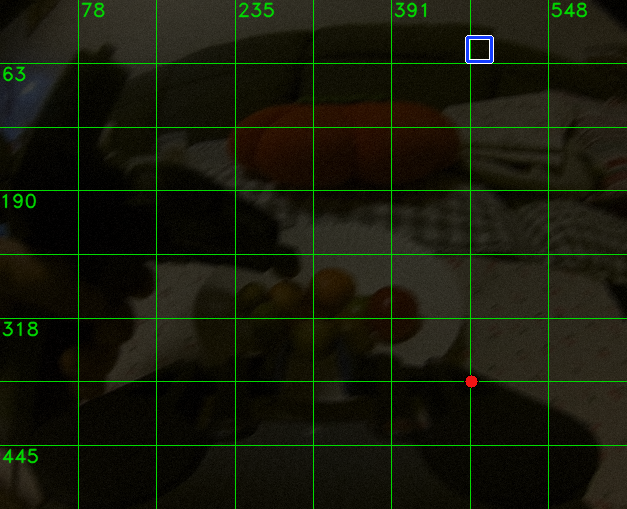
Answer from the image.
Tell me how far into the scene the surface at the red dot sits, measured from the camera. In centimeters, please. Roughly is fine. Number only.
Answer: 7
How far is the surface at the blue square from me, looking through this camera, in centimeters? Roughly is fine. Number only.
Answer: 56
